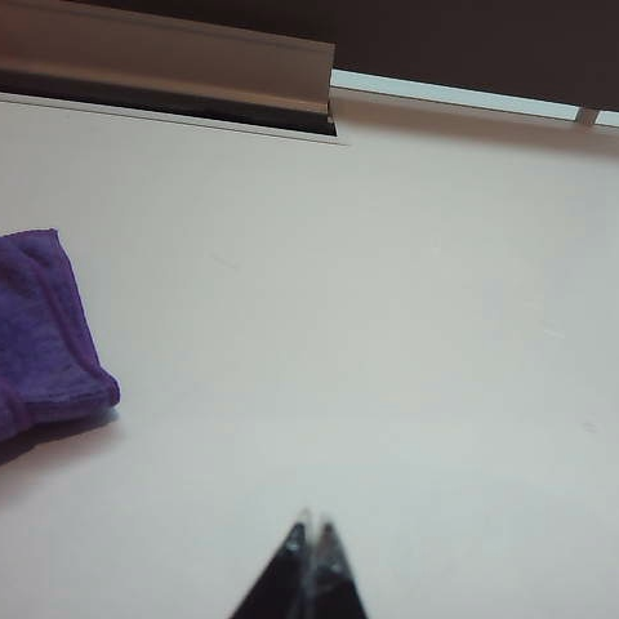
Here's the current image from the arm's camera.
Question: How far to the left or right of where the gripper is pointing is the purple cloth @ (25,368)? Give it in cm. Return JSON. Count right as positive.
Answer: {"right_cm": -14.0}

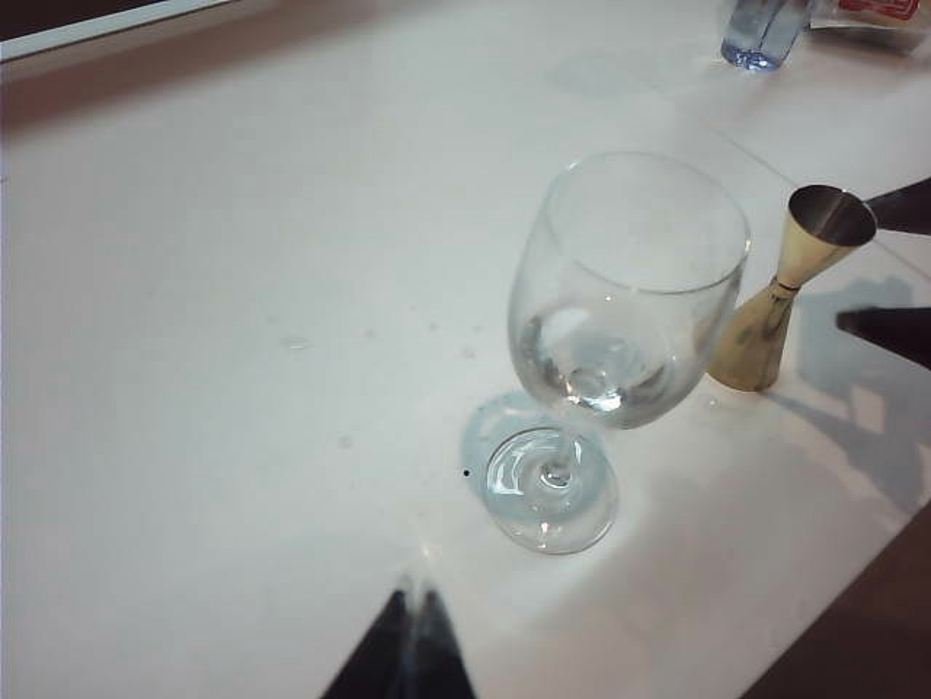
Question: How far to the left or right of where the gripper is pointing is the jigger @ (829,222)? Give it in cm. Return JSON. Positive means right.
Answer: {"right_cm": 18.6}

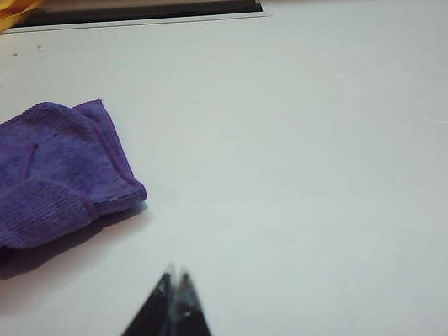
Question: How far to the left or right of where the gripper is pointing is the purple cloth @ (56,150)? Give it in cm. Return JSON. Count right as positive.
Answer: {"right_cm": -11.6}

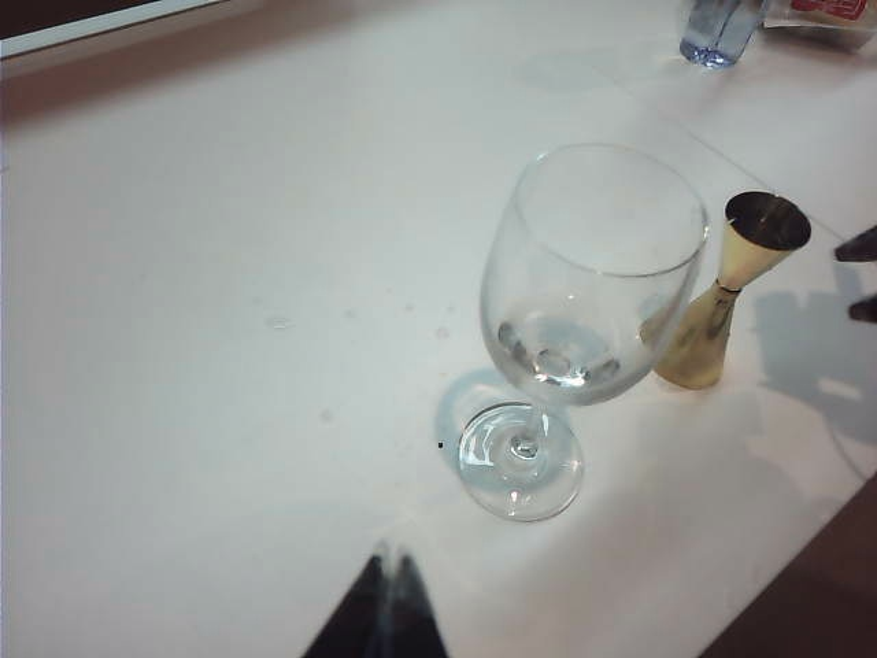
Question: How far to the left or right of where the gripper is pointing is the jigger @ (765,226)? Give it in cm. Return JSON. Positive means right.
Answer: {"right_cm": 17.4}

